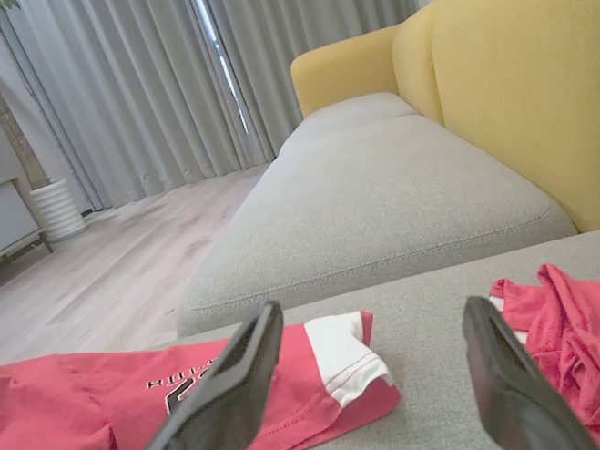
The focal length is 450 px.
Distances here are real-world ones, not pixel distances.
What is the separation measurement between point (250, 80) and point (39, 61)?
151.7 centimetres

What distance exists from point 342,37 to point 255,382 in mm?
3578

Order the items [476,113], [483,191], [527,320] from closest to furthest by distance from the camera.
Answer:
[527,320], [483,191], [476,113]

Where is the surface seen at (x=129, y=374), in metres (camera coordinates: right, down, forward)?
(-0.112, 0.099, 0.306)

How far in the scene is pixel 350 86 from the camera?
8.707 ft

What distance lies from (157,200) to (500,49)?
314.0cm

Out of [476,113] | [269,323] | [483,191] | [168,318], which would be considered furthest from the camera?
[168,318]

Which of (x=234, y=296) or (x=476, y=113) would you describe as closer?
(x=234, y=296)

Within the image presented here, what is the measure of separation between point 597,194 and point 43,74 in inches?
157.31

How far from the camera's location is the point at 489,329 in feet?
0.291

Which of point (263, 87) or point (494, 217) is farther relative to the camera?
point (263, 87)

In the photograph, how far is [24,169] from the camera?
10.593ft

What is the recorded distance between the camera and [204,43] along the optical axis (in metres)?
3.520

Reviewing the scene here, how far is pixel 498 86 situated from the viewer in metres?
0.810

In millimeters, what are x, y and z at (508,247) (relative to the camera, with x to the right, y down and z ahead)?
(256, 26, 523)

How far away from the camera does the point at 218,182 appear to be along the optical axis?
11.464 feet

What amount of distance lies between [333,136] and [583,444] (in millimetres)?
1387

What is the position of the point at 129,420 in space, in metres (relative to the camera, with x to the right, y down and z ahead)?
(-0.091, 0.105, 0.245)

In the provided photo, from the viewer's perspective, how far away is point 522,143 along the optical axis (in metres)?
0.728

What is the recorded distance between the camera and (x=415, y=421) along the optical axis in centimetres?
22.4

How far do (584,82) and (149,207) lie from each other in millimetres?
3262

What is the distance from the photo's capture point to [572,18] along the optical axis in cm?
49.7

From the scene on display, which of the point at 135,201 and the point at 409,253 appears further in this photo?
the point at 135,201
